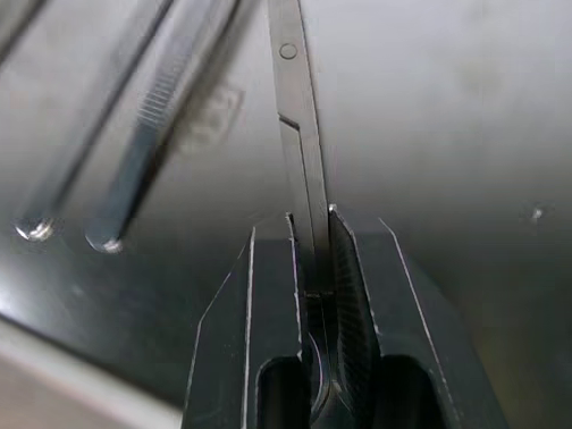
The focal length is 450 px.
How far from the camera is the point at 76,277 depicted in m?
0.11

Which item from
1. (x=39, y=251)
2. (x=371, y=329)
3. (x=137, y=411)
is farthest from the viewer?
(x=39, y=251)

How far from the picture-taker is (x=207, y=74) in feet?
0.41

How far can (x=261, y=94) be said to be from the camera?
119 millimetres

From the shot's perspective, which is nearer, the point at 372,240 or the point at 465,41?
the point at 372,240

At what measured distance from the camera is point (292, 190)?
0.11 metres

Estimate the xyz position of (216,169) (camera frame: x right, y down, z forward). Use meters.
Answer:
(-0.019, -0.012, 0.116)

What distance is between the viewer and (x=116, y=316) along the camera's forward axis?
0.11 meters

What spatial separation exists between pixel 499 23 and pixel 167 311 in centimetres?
10.7

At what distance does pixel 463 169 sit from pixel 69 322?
102 mm

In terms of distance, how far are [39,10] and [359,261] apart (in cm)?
15.2

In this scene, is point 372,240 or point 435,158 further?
point 435,158

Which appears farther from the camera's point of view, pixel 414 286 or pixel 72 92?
pixel 72 92

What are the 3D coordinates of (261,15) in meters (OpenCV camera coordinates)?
(-0.007, -0.057, 0.125)

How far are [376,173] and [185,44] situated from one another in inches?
2.73

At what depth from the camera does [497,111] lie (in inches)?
4.13

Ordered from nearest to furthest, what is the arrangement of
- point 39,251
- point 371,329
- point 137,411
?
point 371,329 → point 137,411 → point 39,251

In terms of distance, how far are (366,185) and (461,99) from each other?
0.03 m

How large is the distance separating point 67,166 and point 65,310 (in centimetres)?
4.4

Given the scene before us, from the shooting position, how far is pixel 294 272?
7.3cm

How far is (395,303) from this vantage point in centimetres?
6.7

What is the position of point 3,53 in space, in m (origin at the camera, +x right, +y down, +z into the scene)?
(-0.101, -0.058, 0.151)

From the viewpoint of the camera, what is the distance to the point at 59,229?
0.396 ft
